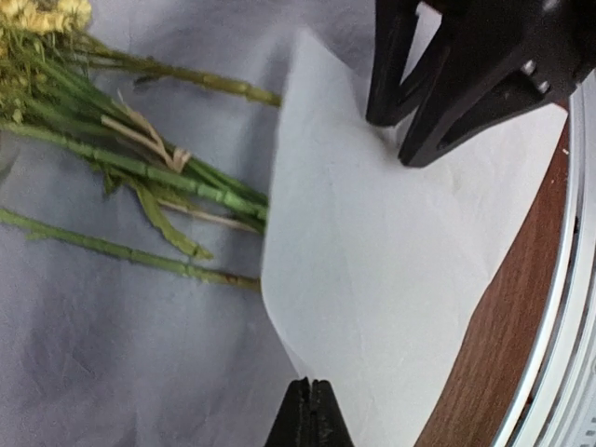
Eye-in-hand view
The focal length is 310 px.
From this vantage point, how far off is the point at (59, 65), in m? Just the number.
0.116
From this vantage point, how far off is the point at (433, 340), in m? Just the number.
0.138
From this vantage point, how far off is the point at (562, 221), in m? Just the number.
0.156
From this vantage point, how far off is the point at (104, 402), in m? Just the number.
0.117
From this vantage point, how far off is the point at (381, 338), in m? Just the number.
0.134
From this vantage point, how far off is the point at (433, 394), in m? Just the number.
0.136
